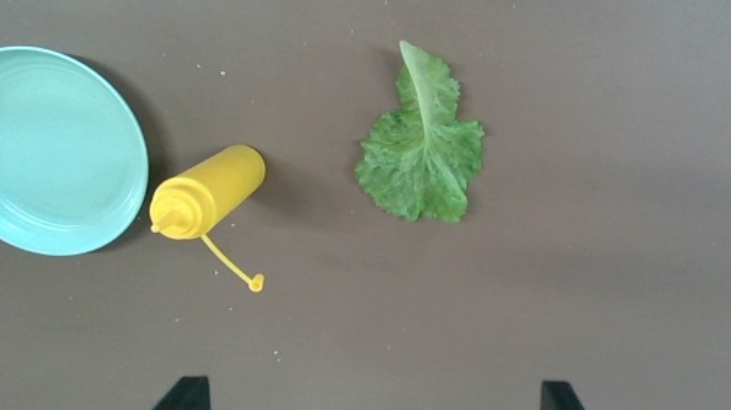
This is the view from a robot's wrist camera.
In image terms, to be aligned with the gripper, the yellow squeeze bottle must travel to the right.
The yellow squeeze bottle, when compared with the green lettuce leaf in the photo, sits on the left.
